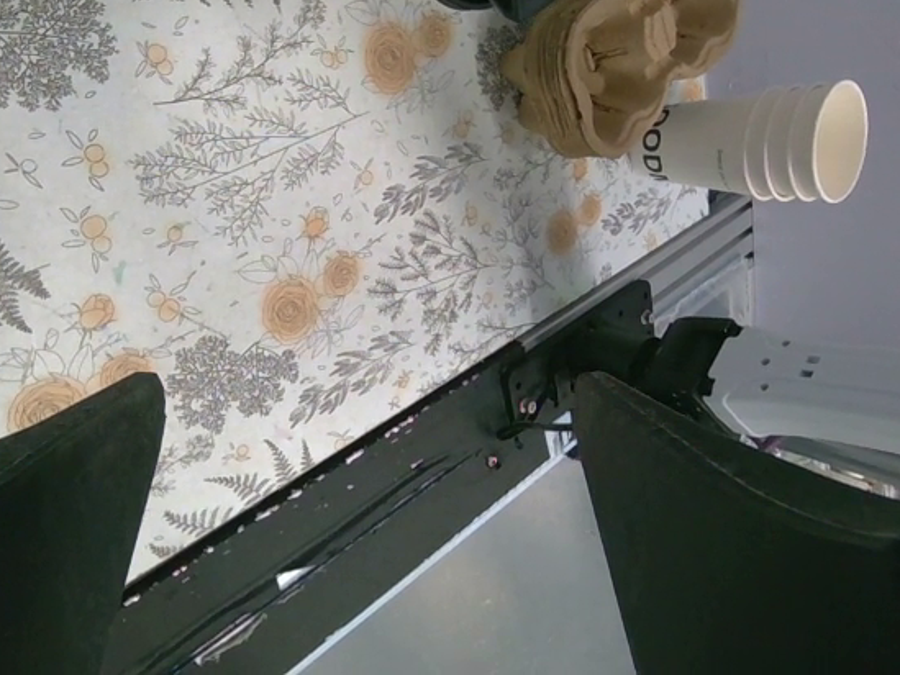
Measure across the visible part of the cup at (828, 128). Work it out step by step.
True span ≈ 8.5 cm
Edges: (828, 84), (828, 202)
Apparent span = 202 - 84 = 118 px
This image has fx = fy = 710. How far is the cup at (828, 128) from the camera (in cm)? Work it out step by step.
Depth = focal length · true span / apparent span = 710 · 8.5 / 118 = 51.1 cm
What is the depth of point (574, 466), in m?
0.648
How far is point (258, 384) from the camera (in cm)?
43.1
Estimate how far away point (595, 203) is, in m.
0.608
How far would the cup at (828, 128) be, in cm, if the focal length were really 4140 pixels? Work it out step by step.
Depth = focal length · true span / apparent span = 4140 · 8.5 / 118 = 298.2 cm
